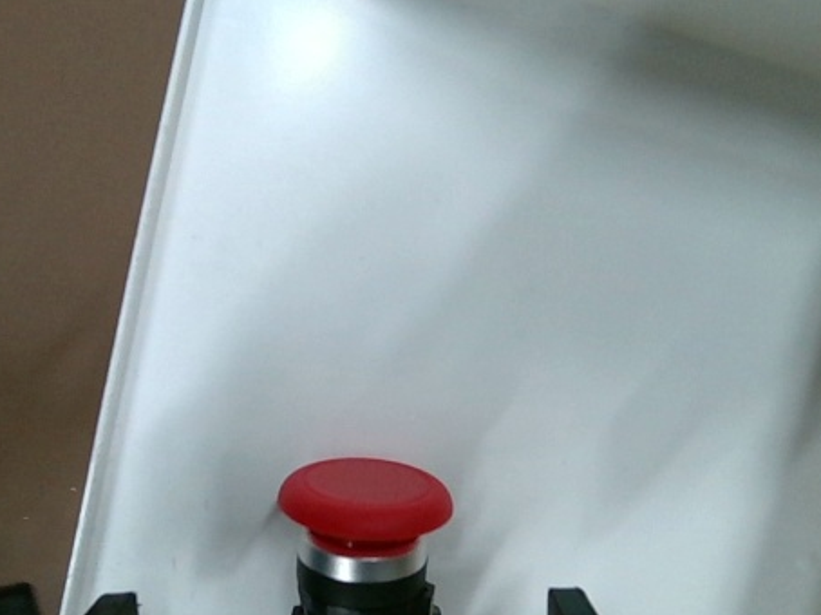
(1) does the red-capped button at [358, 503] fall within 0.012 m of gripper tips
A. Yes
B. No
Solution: B
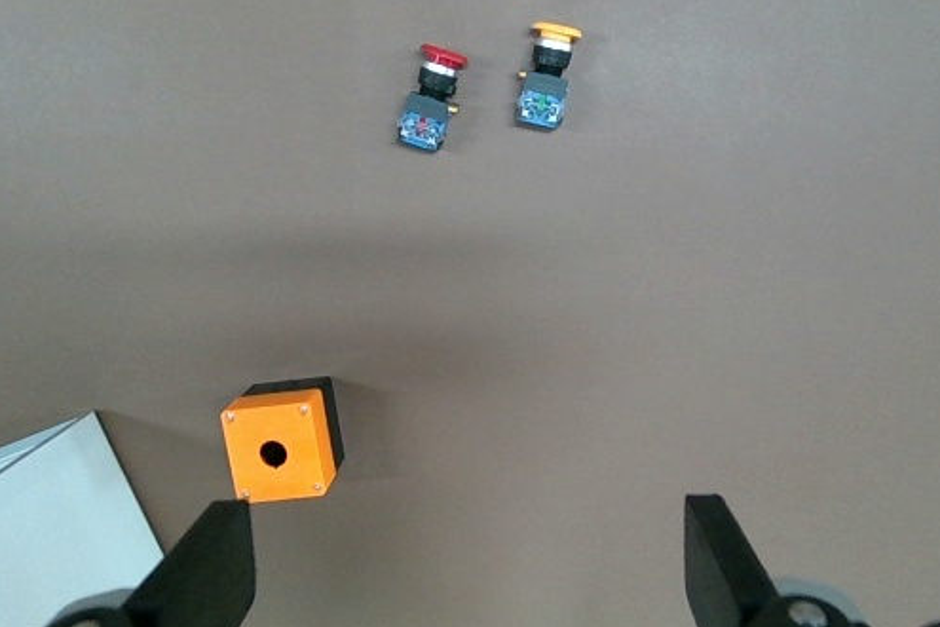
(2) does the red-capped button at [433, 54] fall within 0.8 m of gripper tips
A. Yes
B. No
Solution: A
